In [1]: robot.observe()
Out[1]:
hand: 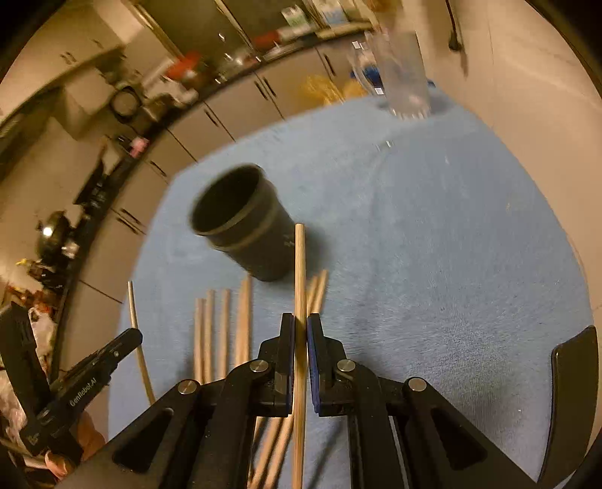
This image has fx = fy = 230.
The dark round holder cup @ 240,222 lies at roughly 6.4 in from the camera.
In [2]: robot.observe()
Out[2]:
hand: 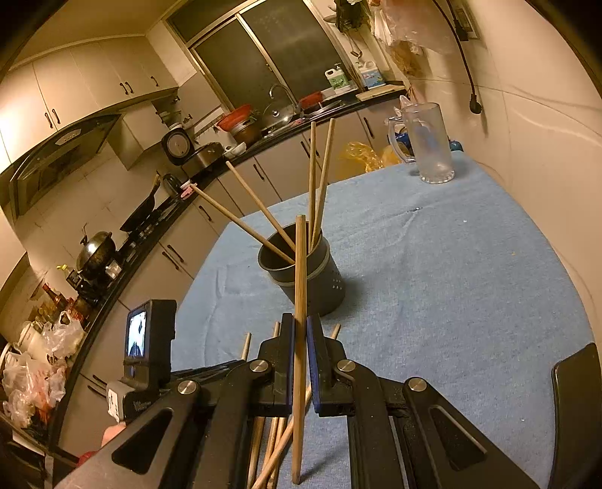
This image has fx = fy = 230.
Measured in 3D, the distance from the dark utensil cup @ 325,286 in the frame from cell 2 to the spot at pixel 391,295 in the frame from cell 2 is 3.3 in.
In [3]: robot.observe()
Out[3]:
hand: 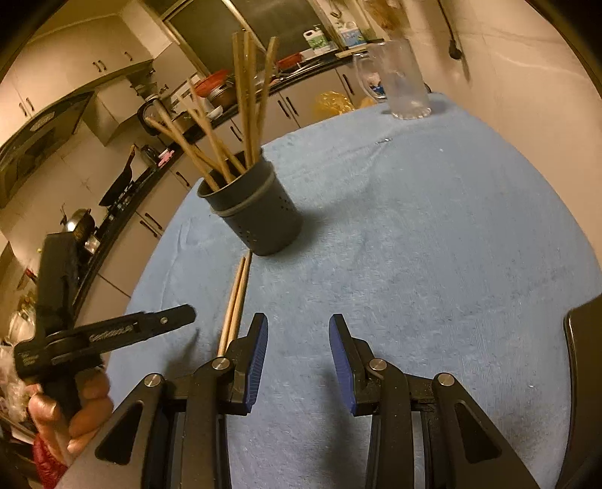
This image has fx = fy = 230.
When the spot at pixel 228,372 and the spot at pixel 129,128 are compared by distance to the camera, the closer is the spot at pixel 228,372.
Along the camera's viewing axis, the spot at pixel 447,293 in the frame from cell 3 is 5.7 in out.
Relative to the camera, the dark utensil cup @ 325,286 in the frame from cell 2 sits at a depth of 10.5 in.
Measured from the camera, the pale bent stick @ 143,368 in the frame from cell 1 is 6.9 in away.
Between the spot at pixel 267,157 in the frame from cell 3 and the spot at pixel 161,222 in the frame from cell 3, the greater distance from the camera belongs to the spot at pixel 161,222 in the frame from cell 3.
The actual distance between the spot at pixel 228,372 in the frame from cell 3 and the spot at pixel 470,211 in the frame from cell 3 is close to 9.1 in.
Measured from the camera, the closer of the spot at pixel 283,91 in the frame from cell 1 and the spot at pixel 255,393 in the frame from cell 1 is the spot at pixel 255,393 in the frame from cell 1.
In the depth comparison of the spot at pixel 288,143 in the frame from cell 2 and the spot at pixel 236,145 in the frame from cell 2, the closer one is the spot at pixel 288,143 in the frame from cell 2.
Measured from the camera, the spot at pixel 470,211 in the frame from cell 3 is 6.7 in away.
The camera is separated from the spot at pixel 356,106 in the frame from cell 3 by 44.2 in.
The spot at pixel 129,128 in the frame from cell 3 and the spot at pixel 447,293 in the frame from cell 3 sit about 87.3 in from each other.
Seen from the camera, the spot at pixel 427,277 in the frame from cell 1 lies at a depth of 7.1 in.
